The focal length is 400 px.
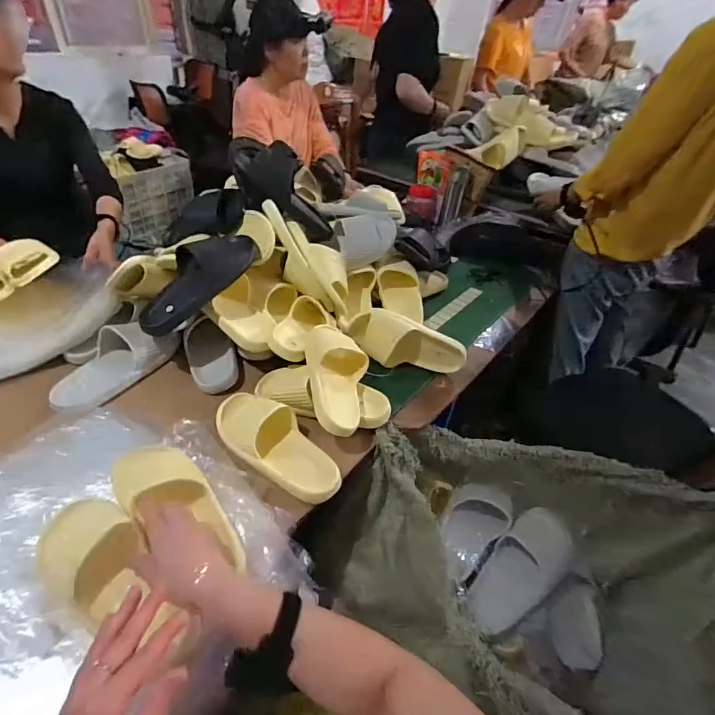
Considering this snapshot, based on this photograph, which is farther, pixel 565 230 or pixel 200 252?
pixel 565 230

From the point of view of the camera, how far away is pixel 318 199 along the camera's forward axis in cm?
112.1

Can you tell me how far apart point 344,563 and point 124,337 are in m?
0.609

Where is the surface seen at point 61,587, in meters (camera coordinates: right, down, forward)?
(-0.344, 0.267, 0.436)

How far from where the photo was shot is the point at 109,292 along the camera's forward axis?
842mm

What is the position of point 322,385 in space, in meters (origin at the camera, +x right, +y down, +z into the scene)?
(-0.061, 0.049, 0.673)

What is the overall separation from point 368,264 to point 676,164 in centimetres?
75.6

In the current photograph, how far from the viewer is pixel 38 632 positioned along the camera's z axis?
0.402 meters

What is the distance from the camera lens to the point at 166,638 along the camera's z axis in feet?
1.081

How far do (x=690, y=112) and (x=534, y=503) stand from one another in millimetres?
920

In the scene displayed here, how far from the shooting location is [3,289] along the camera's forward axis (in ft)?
2.804

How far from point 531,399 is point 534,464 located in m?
0.899

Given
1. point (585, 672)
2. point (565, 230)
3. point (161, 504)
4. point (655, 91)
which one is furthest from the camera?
point (565, 230)

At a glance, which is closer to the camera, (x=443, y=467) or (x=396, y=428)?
(x=396, y=428)

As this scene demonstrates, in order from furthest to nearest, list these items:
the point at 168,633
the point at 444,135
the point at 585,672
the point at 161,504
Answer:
the point at 444,135 → the point at 585,672 → the point at 161,504 → the point at 168,633

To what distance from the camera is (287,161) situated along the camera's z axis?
924 mm

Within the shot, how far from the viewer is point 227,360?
0.817 metres

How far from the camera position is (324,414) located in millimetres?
645

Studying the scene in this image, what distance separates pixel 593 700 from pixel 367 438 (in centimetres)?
61.9

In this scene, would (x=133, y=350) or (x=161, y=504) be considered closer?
(x=161, y=504)

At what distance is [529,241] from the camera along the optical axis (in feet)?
4.798

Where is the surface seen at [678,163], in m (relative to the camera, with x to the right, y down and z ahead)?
(0.748, -0.451, 1.017)

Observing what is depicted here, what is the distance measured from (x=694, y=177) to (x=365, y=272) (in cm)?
80.4
